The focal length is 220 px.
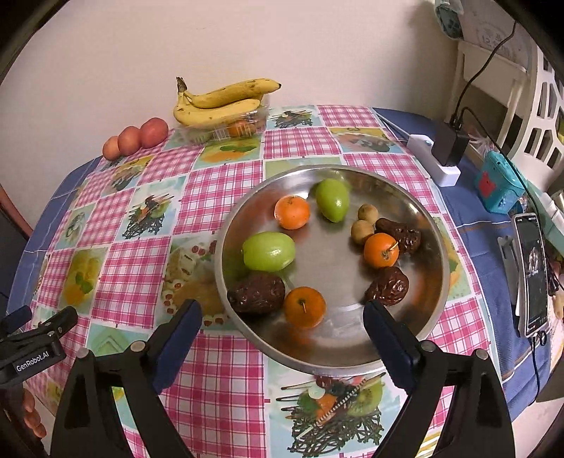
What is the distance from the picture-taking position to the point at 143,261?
0.787 feet

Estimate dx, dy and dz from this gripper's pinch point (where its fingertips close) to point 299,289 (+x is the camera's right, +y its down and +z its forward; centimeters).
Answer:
(1.5, 0.4, 4.9)

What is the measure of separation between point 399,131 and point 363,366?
44.3 centimetres

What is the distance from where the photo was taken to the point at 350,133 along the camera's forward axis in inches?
14.06

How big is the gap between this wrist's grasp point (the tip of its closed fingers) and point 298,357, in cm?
5.2

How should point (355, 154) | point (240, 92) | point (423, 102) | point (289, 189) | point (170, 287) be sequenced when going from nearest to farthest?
point (170, 287) < point (289, 189) < point (355, 154) < point (240, 92) < point (423, 102)

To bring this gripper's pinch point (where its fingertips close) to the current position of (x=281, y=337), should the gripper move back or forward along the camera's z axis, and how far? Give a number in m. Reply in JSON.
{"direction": "forward", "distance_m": 0.040}

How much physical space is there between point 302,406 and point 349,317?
9.1 centimetres

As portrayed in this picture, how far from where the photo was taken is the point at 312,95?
0.429m

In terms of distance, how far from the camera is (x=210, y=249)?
0.241 metres

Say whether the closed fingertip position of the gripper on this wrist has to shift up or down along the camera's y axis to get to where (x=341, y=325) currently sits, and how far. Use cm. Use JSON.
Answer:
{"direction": "down", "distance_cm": 3.9}

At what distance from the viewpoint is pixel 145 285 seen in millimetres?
221

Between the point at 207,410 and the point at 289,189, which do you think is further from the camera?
the point at 289,189

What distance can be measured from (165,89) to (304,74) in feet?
1.136

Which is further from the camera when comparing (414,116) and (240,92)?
(414,116)

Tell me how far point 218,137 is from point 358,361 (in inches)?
16.18

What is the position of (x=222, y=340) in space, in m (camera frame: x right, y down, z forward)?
(-0.054, 0.092, 0.182)

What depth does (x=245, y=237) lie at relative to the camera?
231mm

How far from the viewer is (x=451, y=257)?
202 mm

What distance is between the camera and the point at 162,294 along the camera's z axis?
213mm

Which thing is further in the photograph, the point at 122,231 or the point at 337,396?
the point at 122,231

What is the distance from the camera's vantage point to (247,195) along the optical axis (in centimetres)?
23.9

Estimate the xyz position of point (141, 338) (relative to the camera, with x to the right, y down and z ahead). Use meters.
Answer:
(-0.153, 0.105, 0.184)

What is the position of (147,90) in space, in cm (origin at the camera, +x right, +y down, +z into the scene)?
(-34.5, -39.3, 37.7)

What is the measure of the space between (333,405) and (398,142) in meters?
0.419

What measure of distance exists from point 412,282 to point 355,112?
40.4 centimetres

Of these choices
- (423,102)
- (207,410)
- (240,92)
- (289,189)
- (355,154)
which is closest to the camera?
(207,410)
